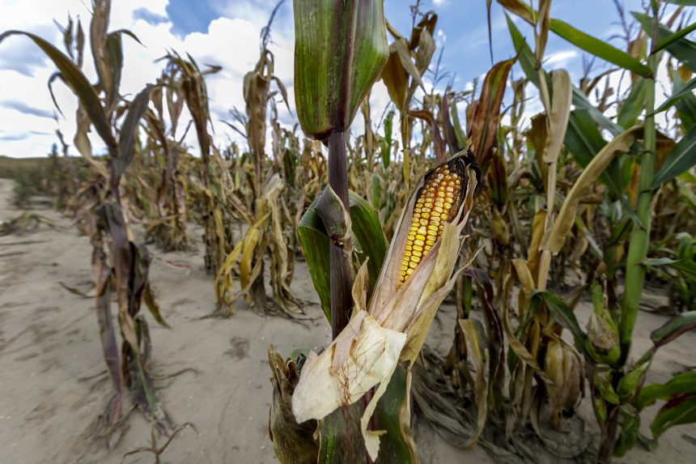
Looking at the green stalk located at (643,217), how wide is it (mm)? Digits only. 24
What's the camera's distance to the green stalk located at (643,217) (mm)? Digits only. 542
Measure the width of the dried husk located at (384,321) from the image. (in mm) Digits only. 73
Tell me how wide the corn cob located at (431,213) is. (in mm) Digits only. 39
